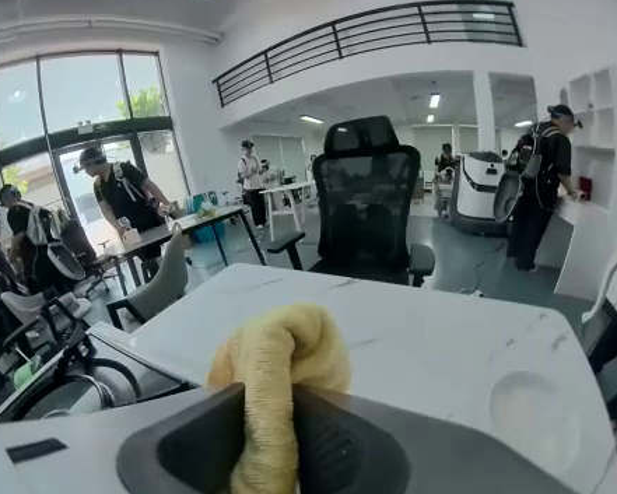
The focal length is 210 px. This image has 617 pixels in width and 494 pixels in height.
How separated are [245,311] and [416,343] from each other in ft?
0.871

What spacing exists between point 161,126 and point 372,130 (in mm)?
4839

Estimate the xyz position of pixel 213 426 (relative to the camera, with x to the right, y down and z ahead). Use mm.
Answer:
(-34, 67, 57)

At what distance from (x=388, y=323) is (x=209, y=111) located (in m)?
5.849

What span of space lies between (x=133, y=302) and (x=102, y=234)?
3753 millimetres

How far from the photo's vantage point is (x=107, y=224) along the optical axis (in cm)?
287.1

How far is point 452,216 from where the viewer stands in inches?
117.71

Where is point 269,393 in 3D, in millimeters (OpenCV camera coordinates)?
(-14, 60, 73)

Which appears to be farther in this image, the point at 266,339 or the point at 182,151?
the point at 182,151

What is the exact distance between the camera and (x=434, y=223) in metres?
3.244

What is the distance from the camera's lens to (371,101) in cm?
418.8

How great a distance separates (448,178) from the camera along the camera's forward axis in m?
3.426

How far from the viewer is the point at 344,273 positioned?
3.529 feet

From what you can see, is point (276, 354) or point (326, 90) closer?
point (276, 354)

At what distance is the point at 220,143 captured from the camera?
4.753 metres

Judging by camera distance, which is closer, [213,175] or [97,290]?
[97,290]

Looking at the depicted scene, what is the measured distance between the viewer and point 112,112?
2737 mm

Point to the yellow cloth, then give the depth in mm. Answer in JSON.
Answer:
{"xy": [276, 374], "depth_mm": 78}
